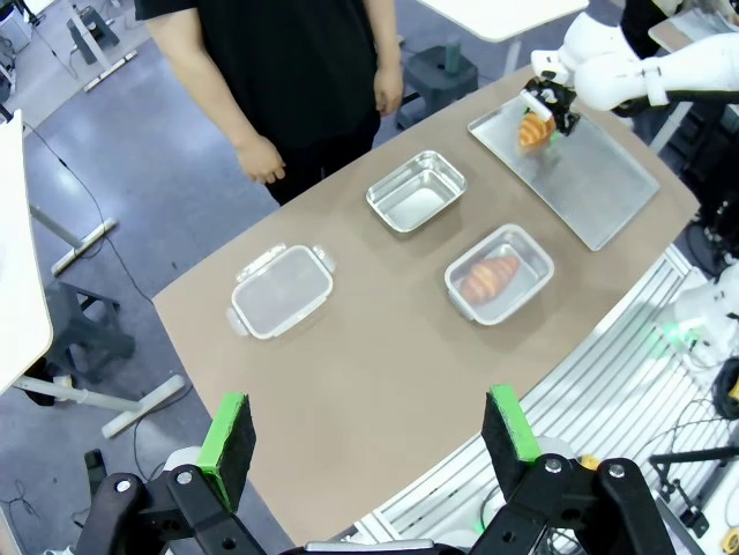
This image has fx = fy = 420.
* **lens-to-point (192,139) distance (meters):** 2.12
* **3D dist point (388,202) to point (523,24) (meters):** 0.82
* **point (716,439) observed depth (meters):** 0.73
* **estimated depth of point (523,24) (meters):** 1.08
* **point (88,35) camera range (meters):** 2.03
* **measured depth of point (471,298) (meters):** 0.77
